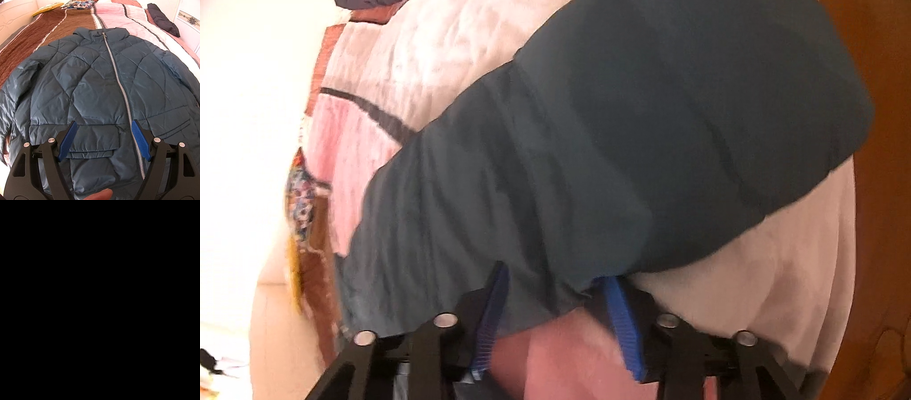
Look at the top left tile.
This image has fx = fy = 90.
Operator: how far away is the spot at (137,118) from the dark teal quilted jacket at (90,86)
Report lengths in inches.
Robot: ~4.6 inches
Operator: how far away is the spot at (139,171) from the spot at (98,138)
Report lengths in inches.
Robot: ~3.8 inches
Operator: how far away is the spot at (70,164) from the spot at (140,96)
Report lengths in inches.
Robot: ~7.5 inches
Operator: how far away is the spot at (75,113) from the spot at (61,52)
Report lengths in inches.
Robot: ~8.3 inches
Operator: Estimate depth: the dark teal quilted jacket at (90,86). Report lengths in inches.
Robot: ~7.5 inches
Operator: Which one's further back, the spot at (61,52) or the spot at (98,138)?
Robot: the spot at (61,52)
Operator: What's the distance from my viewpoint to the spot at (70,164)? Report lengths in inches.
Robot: ~4.6 inches
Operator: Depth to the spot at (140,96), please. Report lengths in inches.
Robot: ~7.7 inches
